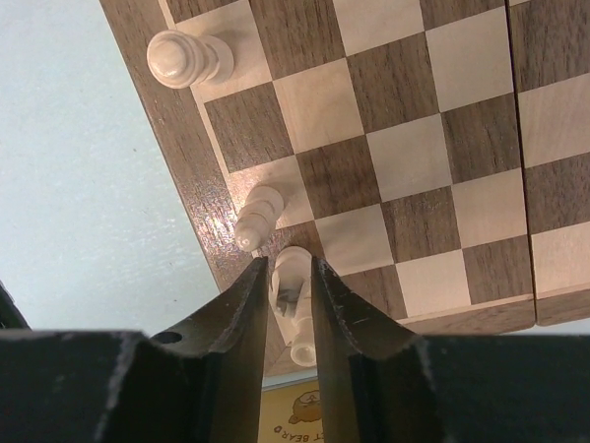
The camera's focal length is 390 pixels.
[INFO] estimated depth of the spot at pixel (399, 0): 13.7 cm.
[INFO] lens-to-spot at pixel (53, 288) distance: 22.6 cm.
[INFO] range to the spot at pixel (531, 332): 21.0 cm.
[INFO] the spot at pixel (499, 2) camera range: 13.5 cm.
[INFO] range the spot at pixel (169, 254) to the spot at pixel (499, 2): 18.8 cm.
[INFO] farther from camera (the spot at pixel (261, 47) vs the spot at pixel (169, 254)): The spot at pixel (169, 254).
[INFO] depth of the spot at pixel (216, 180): 16.8 cm.
